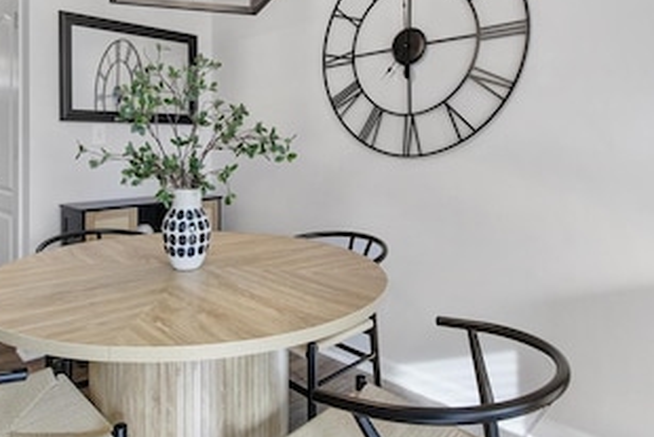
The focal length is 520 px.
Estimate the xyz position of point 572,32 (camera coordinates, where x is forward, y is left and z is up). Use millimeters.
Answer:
(1919, -880, 694)

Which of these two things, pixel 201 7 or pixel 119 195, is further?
pixel 119 195

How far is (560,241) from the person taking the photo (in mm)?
2056

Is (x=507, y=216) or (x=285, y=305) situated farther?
(x=507, y=216)

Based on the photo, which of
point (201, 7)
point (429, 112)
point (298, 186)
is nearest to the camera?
point (201, 7)

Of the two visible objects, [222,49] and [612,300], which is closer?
[612,300]

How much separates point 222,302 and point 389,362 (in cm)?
159

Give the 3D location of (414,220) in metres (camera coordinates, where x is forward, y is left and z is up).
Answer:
(2.45, -0.38, 0.01)

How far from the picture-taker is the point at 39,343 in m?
0.96

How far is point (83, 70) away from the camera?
2696mm

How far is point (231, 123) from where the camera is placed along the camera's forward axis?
150cm

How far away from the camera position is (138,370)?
129cm

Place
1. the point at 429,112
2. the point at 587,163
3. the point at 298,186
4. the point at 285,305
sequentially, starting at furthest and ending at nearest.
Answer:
the point at 298,186 > the point at 429,112 > the point at 587,163 > the point at 285,305

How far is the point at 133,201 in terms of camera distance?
2.86 metres

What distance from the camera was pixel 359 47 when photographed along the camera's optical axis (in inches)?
99.3

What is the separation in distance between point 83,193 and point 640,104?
265 centimetres

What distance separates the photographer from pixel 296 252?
1798 mm

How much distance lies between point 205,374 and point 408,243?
4.54 ft

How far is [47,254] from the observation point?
1635mm

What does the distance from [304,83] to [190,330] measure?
202cm

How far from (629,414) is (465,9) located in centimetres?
160

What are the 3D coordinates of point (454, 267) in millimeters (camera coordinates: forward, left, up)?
(2354, -527, -183)

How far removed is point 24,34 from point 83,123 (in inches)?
22.2
